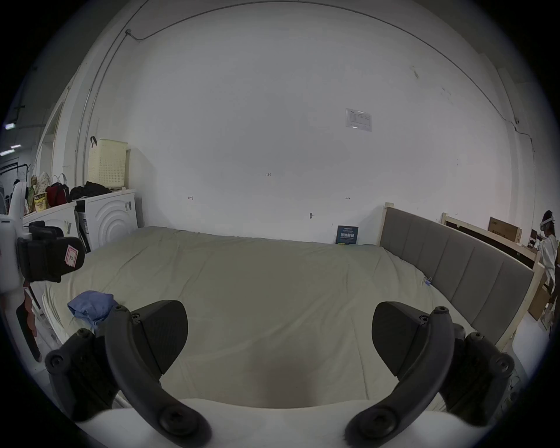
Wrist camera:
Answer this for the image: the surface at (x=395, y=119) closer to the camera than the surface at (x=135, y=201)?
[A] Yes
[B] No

A

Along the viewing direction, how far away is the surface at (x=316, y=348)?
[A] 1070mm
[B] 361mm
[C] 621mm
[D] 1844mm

B

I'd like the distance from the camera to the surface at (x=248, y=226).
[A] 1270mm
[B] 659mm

A

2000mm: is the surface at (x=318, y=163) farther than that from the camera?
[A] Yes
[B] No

B

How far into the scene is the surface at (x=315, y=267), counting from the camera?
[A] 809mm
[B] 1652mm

A

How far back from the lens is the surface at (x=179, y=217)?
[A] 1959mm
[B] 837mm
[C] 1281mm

C

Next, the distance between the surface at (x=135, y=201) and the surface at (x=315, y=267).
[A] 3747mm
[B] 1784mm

B

